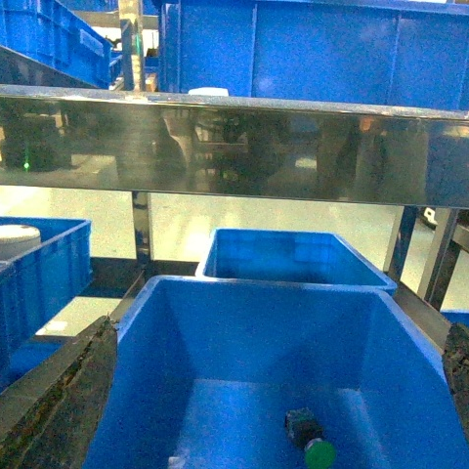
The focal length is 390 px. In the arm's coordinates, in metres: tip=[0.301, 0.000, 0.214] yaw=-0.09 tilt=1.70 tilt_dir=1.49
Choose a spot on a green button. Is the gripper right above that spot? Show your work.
Green button: at (310, 443)
Spot straight below the gripper: below the picture
Gap right in the picture ≈ 0.084 m
Gap up in the picture ≈ 0.250 m
Picture right, in the arm's axes = (cos(yaw), sin(yaw)) = (cos(-0.09), sin(-0.09)) = (0.996, -0.090)
Picture up, in the arm's axes = (-sin(yaw), cos(yaw)) = (0.090, 0.996)
Move = gap right × picture right + gap up × picture up = 0.084 × (0.996, -0.090) + 0.250 × (0.090, 0.996) = (0.106, 0.241) m
Goal = tip + move = (0.301, 0.000) + (0.106, 0.241) = (0.407, 0.241) m
Distance to move = √(0.106² + 0.241²) = 0.263 m
Lined up (within 0.02 m)? 0.263 ≥ 0.02, so no
